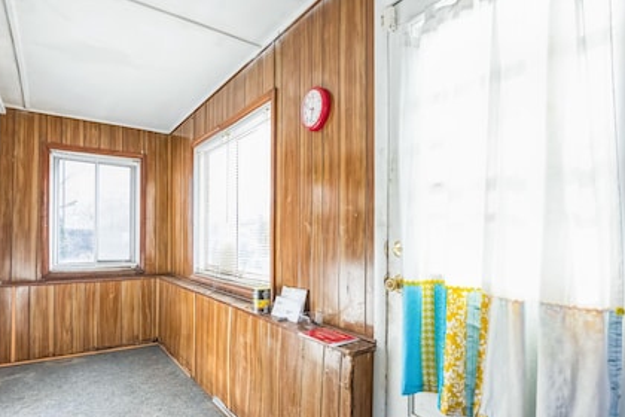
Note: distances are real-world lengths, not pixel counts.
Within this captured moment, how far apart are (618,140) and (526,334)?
1.96 ft

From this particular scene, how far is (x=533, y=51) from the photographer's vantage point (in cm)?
113

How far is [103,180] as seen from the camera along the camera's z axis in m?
4.77

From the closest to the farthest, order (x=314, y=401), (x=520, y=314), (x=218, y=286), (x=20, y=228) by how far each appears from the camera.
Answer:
1. (x=520, y=314)
2. (x=314, y=401)
3. (x=218, y=286)
4. (x=20, y=228)

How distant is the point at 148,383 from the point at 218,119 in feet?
8.21

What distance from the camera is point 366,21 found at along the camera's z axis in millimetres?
1885

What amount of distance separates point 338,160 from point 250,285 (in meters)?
1.46

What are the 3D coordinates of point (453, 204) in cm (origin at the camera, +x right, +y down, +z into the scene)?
(51, -1, 131)

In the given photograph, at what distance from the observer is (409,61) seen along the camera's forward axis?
155 centimetres

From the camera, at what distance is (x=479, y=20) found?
1290 millimetres

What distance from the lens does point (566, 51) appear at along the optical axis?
3.36 ft

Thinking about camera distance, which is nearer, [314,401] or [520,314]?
[520,314]

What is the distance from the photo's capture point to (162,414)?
107 inches

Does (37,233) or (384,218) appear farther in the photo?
(37,233)

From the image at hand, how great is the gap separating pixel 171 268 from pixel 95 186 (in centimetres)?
133

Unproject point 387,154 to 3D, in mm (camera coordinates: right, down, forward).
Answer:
(346, -238, 1679)

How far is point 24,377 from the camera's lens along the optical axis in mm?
3534

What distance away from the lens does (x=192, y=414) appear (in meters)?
2.70

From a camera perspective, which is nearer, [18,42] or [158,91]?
[18,42]

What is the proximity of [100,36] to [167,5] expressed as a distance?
718 millimetres

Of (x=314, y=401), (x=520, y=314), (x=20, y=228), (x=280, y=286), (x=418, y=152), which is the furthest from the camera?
(x=20, y=228)

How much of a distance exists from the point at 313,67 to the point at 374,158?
2.74 ft

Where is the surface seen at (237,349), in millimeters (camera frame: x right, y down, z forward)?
(-521, 1002, 2592)
